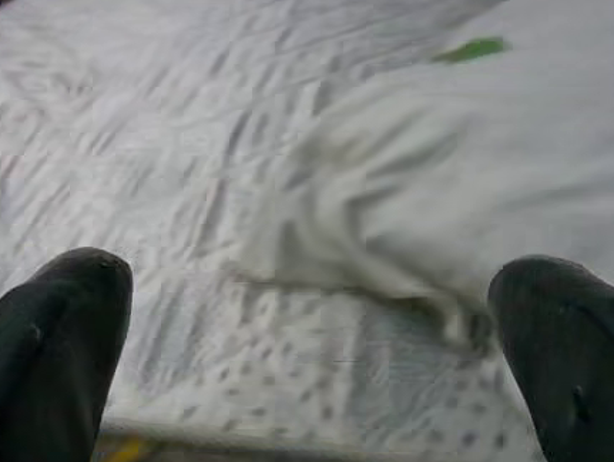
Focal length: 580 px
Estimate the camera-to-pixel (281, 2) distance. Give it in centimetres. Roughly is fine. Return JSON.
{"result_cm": 91}
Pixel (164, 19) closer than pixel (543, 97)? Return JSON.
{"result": false}
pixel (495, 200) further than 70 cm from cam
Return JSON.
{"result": false}
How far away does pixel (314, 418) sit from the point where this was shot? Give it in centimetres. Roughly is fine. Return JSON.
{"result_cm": 33}
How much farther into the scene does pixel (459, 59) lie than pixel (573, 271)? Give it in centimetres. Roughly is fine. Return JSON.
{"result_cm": 28}
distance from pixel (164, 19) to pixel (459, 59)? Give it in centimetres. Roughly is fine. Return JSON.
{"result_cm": 66}
